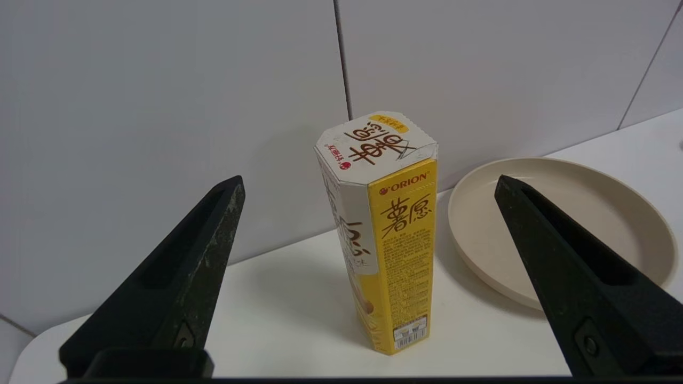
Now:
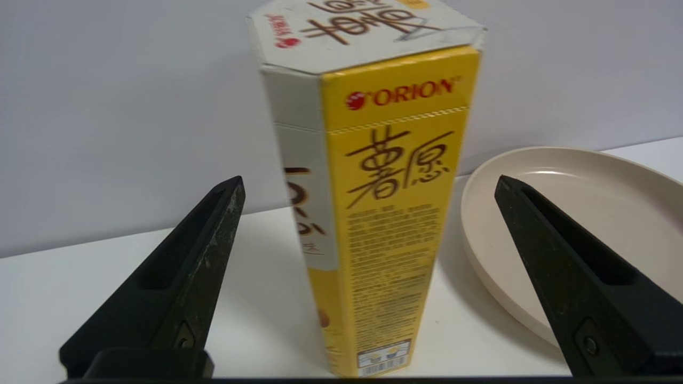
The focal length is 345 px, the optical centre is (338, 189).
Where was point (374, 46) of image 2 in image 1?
[387, 163]
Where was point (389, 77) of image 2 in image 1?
[397, 179]
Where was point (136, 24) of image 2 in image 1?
[206, 128]
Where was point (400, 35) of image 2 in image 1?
[398, 155]
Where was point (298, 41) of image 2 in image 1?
[349, 164]
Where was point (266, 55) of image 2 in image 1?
[337, 174]
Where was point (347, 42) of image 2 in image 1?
[373, 163]
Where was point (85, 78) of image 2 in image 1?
[170, 168]
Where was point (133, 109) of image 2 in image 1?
[201, 183]
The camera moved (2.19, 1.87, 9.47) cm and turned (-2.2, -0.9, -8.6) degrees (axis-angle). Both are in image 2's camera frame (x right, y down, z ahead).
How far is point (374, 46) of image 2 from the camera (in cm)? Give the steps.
Match in image 1: (387, 163)
Lens distortion: small
Corrected for the turn = (387, 163) rotated by (2.2, 0.9, 8.6) degrees = (397, 158)
Disparity in y = 158 - 46 = 112 px
Pixels from centre = 158 - 189 = -31 px
Depth = (focal length · move down - pixels from centre · move ahead) / disparity = (345 · 1.87 - (-31) · 9.47) / 112 = (645.15 - (-293.57)) / 112 = 938.72 / 112 = 8.4 cm
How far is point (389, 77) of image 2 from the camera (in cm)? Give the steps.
Match in image 1: (397, 179)
Lens distortion: small
Corrected for the turn = (397, 179) rotated by (2.2, 0.9, 8.6) degrees = (404, 175)
Disparity in y = 175 - 77 = 98 px
Pixels from centre = 175 - 189 = -14 px
Depth = (focal length · move down - pixels from centre · move ahead) / disparity = (345 · 1.87 - (-14) · 9.47) / 98 = (645.15 - (-132.58)) / 98 = 777.73 / 98 = 7.9 cm
